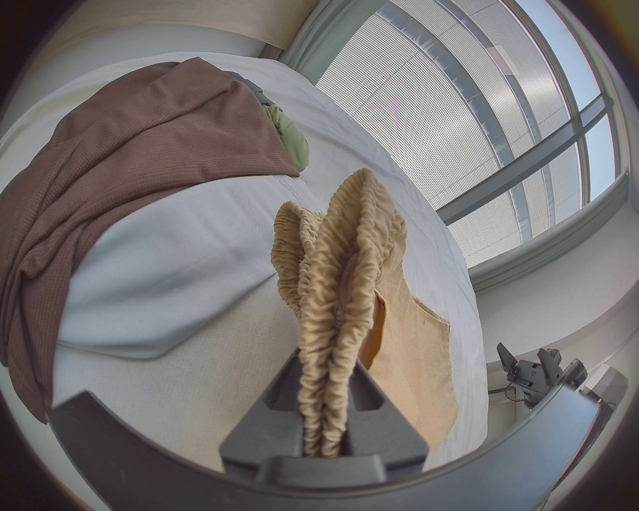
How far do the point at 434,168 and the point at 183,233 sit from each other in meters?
1.427

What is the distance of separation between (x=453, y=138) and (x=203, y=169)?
54.88 inches

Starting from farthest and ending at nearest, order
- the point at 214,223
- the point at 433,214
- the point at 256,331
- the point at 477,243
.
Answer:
the point at 477,243 → the point at 433,214 → the point at 256,331 → the point at 214,223

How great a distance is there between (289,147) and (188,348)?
0.249 m

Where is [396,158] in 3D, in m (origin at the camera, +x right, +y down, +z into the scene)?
(0.530, -0.675, 1.035)

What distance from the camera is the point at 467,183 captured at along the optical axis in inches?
39.58

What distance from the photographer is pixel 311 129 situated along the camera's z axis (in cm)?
35.6

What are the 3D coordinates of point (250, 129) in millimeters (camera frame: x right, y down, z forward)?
(-80, -145, 162)

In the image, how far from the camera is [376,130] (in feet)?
3.051

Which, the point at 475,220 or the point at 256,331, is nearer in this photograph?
the point at 256,331

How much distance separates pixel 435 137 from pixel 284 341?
4.454ft

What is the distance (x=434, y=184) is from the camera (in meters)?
1.097

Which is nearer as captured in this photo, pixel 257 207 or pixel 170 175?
pixel 170 175

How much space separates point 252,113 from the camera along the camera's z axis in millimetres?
166

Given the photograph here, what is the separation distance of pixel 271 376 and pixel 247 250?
10.8 centimetres

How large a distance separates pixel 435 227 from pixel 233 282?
927 mm

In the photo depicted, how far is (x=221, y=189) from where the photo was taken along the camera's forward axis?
119 mm

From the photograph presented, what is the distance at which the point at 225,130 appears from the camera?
5.68 inches

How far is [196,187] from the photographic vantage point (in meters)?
0.104

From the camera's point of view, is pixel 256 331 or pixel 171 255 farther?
pixel 256 331

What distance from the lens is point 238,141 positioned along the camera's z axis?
0.490 ft

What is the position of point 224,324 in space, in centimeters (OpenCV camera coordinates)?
(-7.7, 5.5, 12.3)

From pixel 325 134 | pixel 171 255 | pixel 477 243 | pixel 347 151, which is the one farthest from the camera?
pixel 477 243
